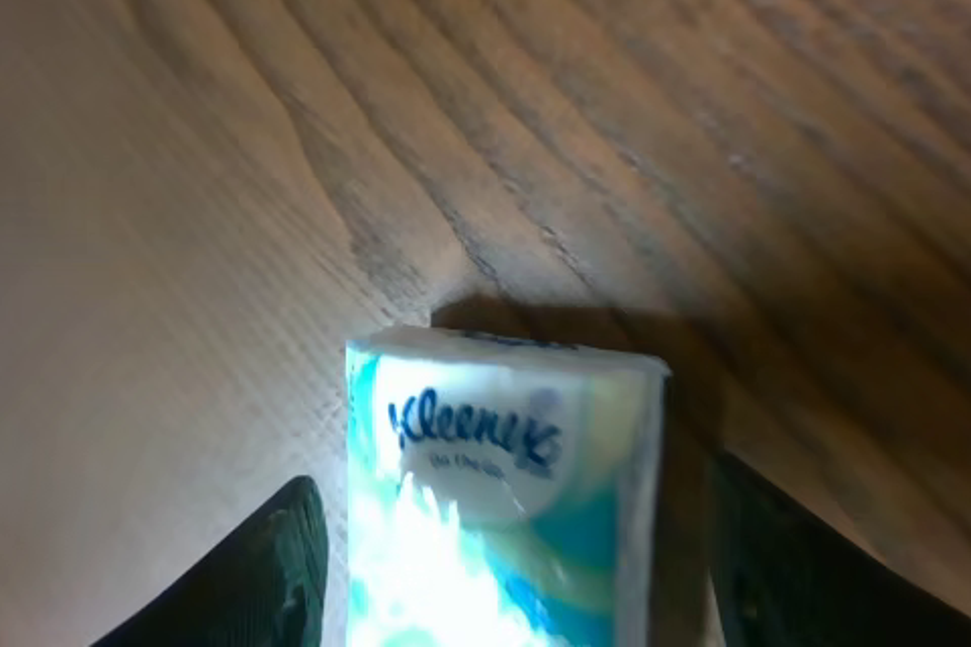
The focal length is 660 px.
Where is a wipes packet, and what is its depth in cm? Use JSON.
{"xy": [504, 425], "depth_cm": 9.9}
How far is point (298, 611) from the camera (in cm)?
8.5
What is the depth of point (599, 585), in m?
0.097
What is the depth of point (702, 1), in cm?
11.2
